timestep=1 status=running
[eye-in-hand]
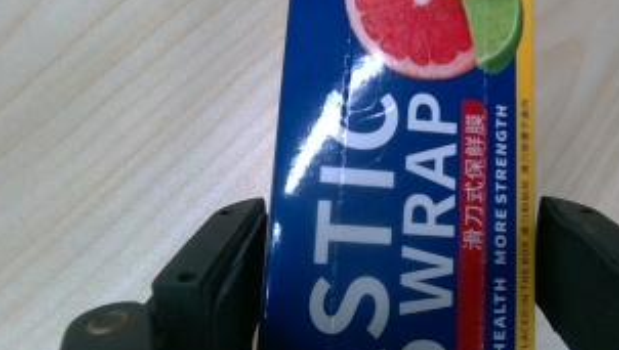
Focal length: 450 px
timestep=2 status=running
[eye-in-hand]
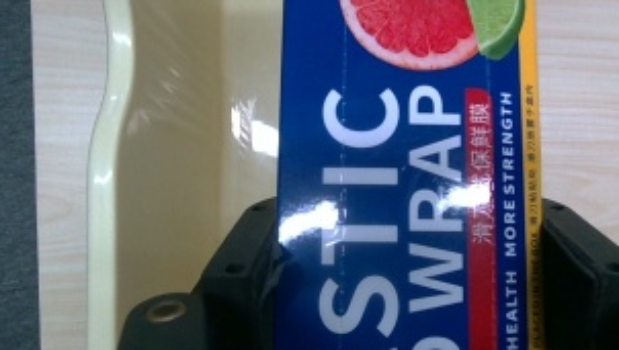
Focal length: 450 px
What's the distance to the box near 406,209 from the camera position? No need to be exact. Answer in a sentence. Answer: I'd estimate 3 inches.
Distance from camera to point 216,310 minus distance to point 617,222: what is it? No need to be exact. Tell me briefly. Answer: Close to -10 inches.
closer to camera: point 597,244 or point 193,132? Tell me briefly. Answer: Point 597,244.
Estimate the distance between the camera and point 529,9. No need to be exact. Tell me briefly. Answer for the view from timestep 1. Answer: 4 inches, roughly.
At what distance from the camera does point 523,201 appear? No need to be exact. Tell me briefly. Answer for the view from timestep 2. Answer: 3 inches.
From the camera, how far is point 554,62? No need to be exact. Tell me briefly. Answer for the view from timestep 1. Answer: About 6 inches.
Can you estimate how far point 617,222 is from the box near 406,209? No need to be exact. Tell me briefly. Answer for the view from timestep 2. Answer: Approximately 13 inches.
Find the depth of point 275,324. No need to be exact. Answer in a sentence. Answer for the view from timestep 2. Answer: It's about 3 inches away.
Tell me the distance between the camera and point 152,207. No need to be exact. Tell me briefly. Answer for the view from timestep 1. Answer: 5 inches from the camera.
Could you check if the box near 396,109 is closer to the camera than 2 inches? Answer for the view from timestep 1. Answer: No
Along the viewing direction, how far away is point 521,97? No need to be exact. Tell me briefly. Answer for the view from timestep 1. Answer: 3 inches from the camera.
